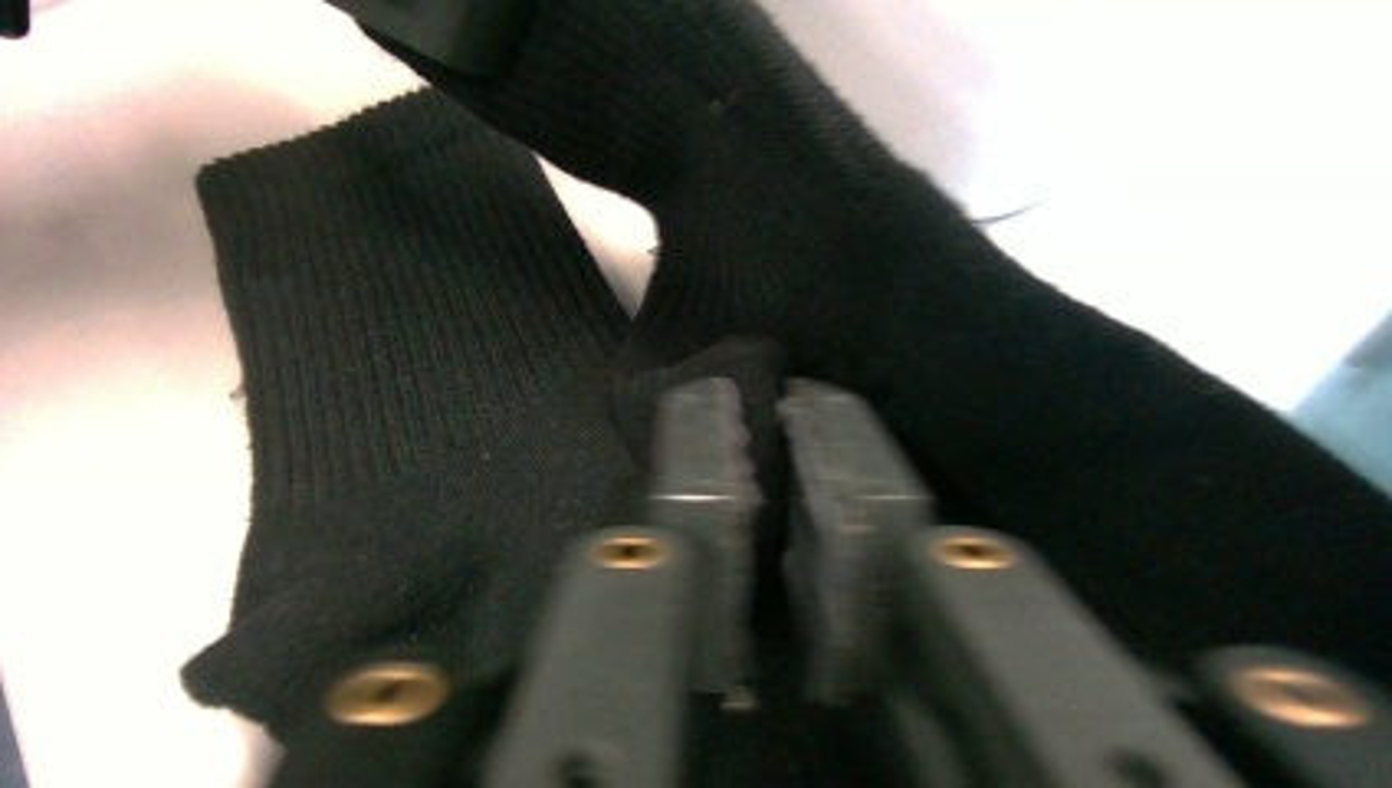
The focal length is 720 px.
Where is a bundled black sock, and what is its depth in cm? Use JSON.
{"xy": [1216, 533], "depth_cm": 8.6}
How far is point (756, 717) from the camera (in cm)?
8.2
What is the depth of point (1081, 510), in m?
0.091
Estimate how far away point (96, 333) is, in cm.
15.6
